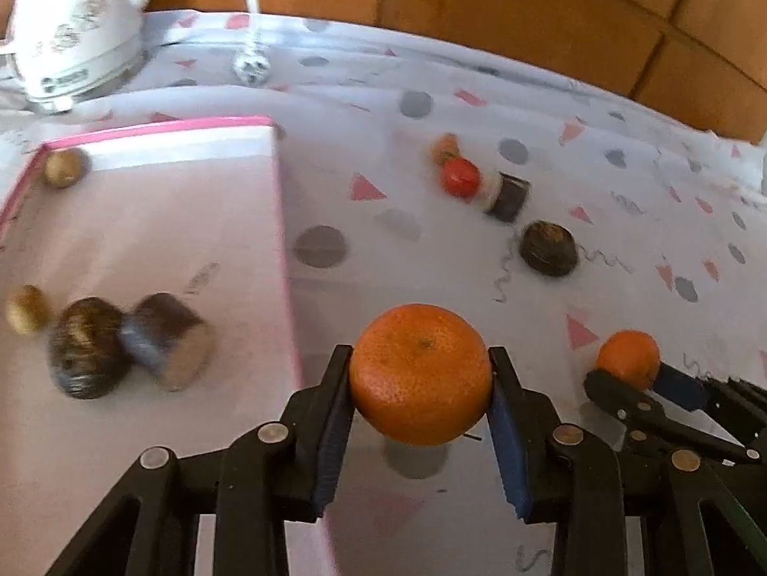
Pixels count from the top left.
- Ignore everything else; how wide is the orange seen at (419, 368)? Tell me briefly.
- Close to 3.7 cm.
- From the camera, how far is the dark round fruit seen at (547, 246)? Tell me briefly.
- Looks like 25.5 cm.
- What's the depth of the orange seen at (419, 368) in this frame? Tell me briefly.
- Roughly 9.9 cm from the viewpoint.
